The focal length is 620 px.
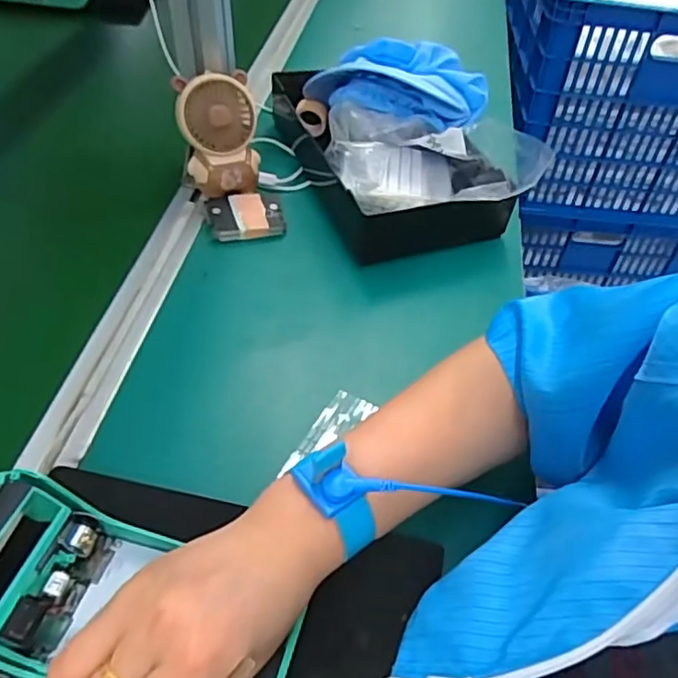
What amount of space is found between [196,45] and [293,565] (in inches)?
17.35

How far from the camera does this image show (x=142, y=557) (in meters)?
0.359

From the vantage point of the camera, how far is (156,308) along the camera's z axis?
0.521 metres

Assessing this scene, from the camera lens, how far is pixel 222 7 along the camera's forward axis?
0.535 meters

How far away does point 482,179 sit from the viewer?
590mm

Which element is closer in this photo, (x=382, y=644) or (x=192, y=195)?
(x=382, y=644)

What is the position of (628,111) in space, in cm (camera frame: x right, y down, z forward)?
(49.7, -39.1, 100.3)

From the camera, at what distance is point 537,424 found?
0.343 meters

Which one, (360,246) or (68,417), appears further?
(360,246)

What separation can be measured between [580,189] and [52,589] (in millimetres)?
1093

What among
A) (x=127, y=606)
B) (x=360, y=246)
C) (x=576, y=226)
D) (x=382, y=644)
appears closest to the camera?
(x=127, y=606)

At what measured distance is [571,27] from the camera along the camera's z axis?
2.975ft

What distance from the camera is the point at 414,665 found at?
25.9 cm

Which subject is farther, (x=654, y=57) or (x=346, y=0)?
(x=346, y=0)

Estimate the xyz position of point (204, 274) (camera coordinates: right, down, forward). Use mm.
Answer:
(-113, -57, 552)

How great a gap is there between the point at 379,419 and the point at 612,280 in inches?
42.66

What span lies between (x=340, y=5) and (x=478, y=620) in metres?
1.153

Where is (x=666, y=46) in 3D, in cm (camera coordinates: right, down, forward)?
(51.7, -46.2, 91.9)

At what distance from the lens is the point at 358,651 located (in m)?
0.336

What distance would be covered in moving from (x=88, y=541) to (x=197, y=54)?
40.8 cm

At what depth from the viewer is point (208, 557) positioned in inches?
11.80

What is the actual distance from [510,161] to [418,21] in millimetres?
714

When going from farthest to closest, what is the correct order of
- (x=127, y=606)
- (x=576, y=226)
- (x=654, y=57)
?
(x=576, y=226), (x=654, y=57), (x=127, y=606)
